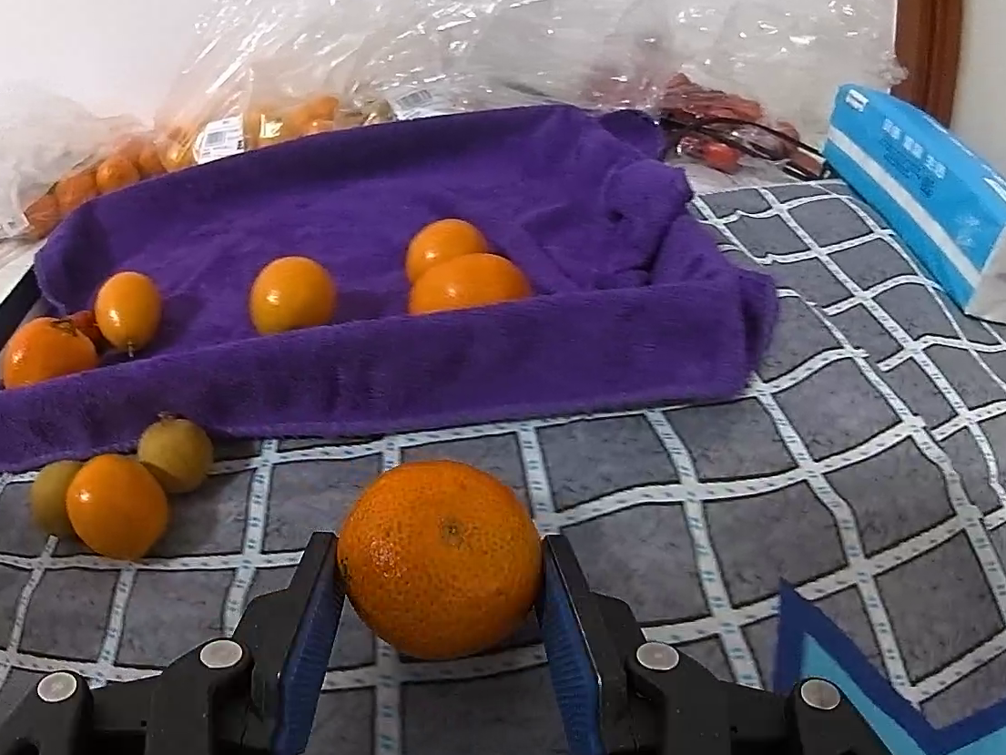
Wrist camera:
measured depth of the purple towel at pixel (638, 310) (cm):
15.5
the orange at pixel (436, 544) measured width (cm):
4.0
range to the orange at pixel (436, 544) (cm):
10.0
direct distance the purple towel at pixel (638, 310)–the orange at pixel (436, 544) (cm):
9.6
